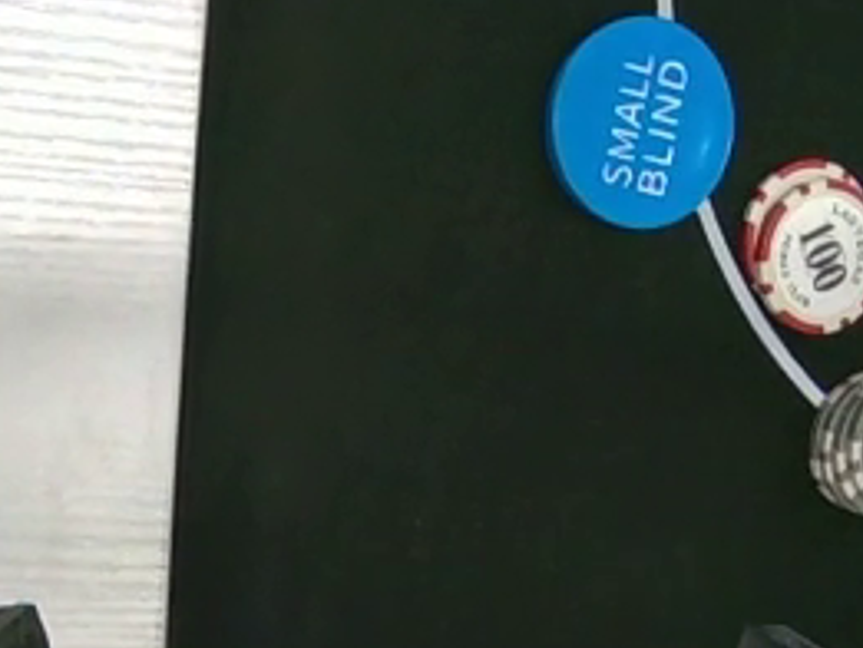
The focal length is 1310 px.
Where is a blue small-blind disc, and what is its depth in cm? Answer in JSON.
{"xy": [643, 104], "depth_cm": 31.5}
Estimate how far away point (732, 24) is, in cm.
32.3
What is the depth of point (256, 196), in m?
0.29
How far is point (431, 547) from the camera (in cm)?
32.1
